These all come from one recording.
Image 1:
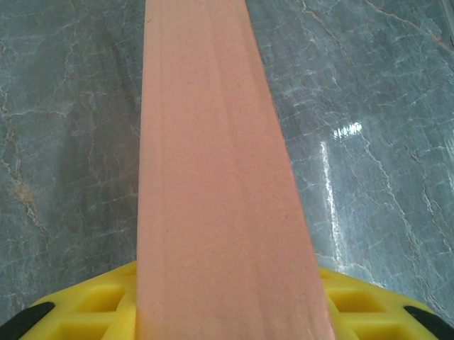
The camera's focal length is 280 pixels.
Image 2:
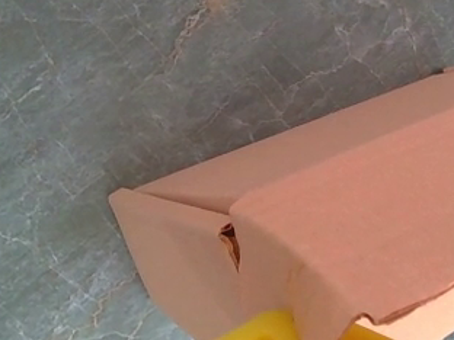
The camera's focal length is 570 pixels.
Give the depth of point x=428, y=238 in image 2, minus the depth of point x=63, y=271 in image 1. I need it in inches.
-3.3 in

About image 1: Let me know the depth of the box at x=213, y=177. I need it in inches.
2.8 in

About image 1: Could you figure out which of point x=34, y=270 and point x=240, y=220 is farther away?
point x=34, y=270

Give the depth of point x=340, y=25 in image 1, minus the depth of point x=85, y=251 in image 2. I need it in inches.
2.5 in

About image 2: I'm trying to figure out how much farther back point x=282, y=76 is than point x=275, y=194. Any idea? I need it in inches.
4.5 in

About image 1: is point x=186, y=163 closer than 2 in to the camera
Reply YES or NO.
NO

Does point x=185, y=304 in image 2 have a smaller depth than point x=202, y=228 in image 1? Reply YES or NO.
NO

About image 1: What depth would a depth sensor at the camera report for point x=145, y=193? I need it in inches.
2.8 in

